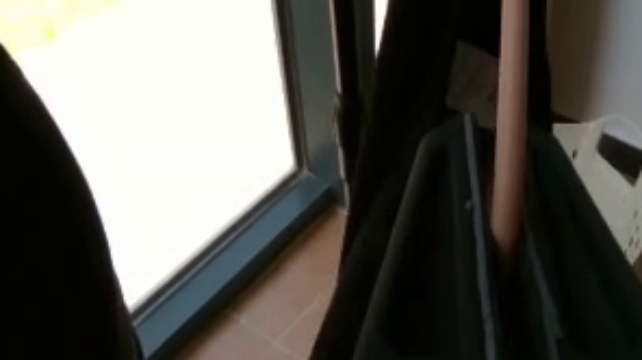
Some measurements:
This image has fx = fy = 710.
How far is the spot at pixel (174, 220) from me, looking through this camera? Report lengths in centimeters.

148.9 centimeters

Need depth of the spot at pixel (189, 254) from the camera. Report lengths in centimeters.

153.4 centimeters

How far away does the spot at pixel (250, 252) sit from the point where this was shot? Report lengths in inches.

60.3 inches

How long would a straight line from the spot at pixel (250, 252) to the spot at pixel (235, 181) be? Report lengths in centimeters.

16.4 centimeters

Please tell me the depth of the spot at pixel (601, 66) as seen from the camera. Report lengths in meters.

1.498 meters

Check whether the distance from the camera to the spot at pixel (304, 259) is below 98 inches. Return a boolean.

True

